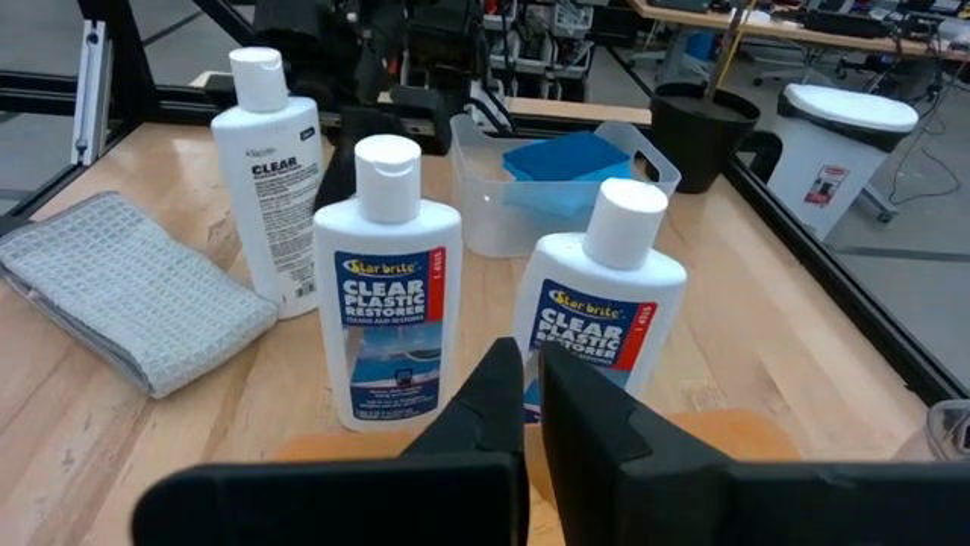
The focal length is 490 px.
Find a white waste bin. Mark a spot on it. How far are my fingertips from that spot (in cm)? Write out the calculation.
Where the fingertips would meet: at (535, 361), depth: about 10.9 cm
White waste bin: at (840, 128), depth: about 173.4 cm
Forward = object depth - fingertip depth = 173.4 - 10.9 = 162.5 cm
Right of the fingertips: about 124.9 cm
Down from the fingertips: about -55.2 cm
Total distance = sqrt(forward^2 + right^2 + down^2) = sqrt(162.5^2 + 124.9^2 + (-55.2)^2) = 212.3 cm
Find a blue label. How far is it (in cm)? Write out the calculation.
Pixel: (388, 285)
Edge pixels: (345, 336), (441, 332)
Size in the image = sqrt((441 - 345)^2 + (336 - 332)^2) = 96 px
Real size: about 4.8 cm
Depth = focal length * real size / size in the image = 490 * 4.8 / 96 = 24.5 cm
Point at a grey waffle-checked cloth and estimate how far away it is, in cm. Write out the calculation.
Pixel: (123, 285)
Edge pixels: (89, 347), (169, 238)
Size in the image = sqrt((169 - 89)^2 + (347 - 238)^2) = 135 px
Real size: about 9.7 cm
Depth = focal length * real size / size in the image = 490 * 9.7 / 135 = 35.2 cm
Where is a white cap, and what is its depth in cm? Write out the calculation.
Pixel: (631, 202)
Edge pixels: (611, 266), (637, 182)
Size in the image = sqrt((637 - 611)^2 + (266 - 182)^2) = 88 px
Real size: about 3.5 cm
Depth = focal length * real size / size in the image = 490 * 3.5 / 88 = 19.5 cm
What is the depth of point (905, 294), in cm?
195.3
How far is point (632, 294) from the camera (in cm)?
20.3
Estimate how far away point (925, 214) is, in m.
2.55
